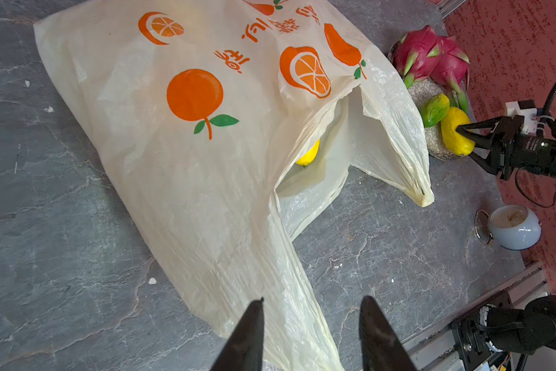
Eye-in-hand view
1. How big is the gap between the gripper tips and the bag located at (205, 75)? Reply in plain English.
roughly 19.4 centimetres
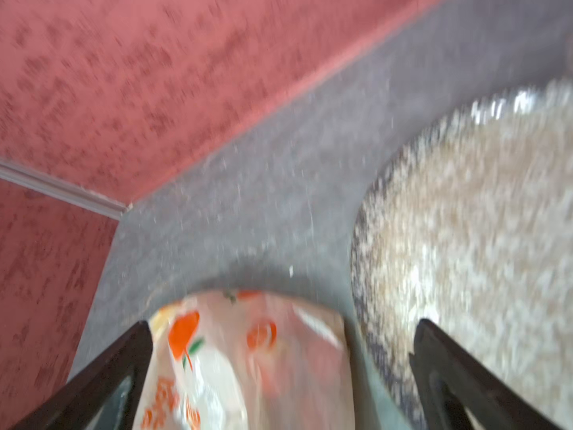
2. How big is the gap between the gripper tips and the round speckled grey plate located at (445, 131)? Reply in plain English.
roughly 24.7 centimetres
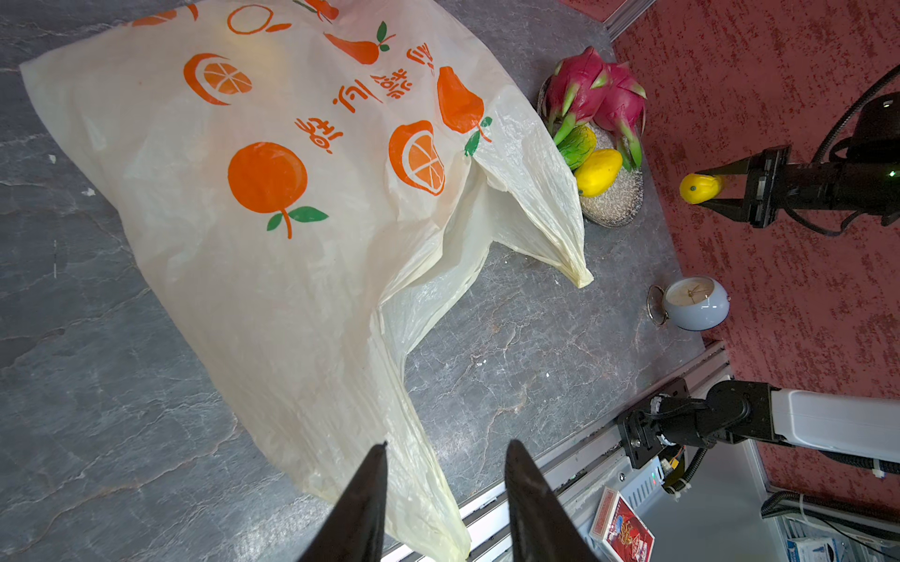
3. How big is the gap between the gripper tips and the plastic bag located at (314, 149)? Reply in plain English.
roughly 17.9 centimetres
